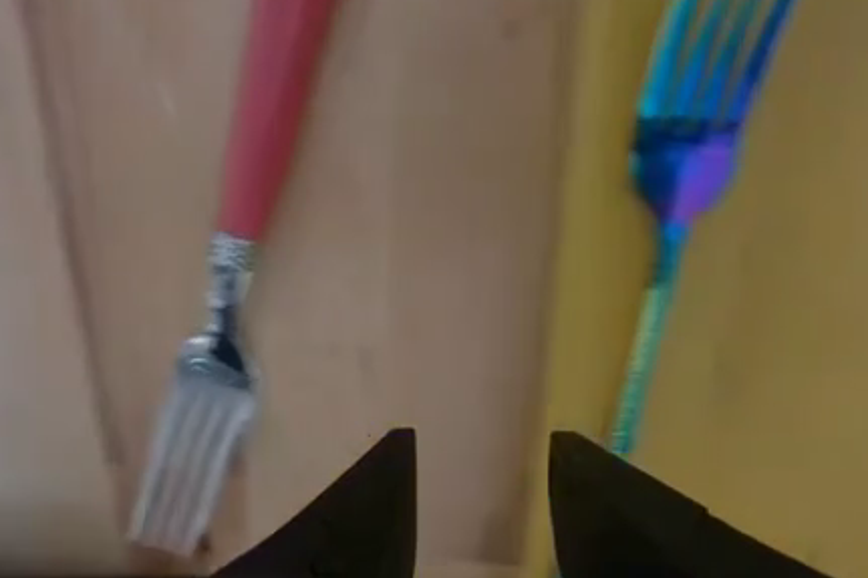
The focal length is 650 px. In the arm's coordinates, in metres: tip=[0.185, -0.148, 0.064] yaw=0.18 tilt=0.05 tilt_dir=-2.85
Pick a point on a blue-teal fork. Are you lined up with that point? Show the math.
Blue-teal fork: at (724, 19)
Where the gripper would land: (491, 320)
Gap right in the image: about 0.054 m
Gap up in the image: about 0.077 m
Image right, in the arm's axes = (cos(yaw), sin(yaw)) = (cos(0.18), sin(0.18)) = (0.984, 0.179)
Image up, in the arm's axes = (-sin(yaw), cos(yaw)) = (-0.179, 0.984)
Move = gap right * image right + gap up * image up = 0.054 * (0.984, 0.179) + 0.077 * (-0.179, 0.984) = (0.039, 0.085) m
New position = tip + move = (0.185, -0.148) + (0.039, 0.085) = (0.224, -0.063) m
Length of the move = sqrt(0.039^2 + 0.085^2) = 0.094 m
Lined up (within 0.02 m)? 0.094 >= 0.02, so no
